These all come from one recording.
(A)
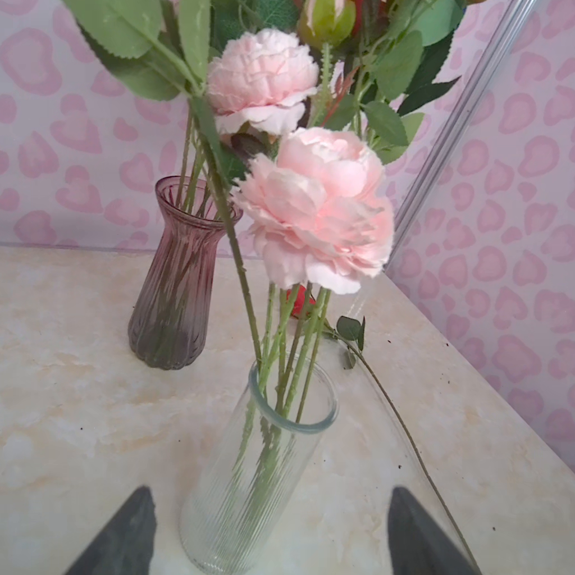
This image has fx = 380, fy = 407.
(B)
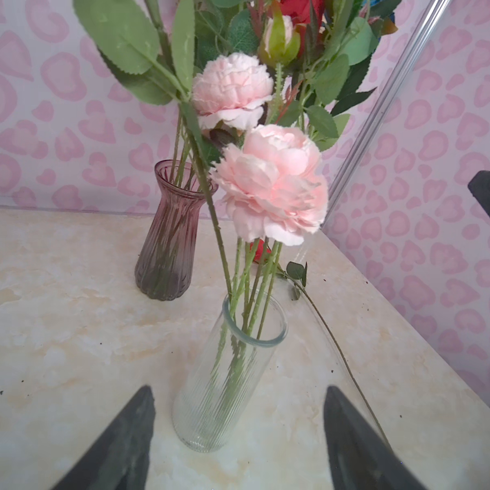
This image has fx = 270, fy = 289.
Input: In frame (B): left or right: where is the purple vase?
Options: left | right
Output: left
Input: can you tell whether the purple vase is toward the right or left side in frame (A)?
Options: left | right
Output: left
